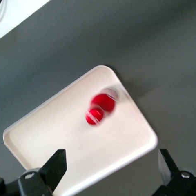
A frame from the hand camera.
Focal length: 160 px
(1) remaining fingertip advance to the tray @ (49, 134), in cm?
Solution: 28.0 cm
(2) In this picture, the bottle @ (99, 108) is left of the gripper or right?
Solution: Left
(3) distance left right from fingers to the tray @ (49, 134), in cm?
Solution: 19.3 cm to the left
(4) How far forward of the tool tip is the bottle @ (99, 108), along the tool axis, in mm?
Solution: 160 mm
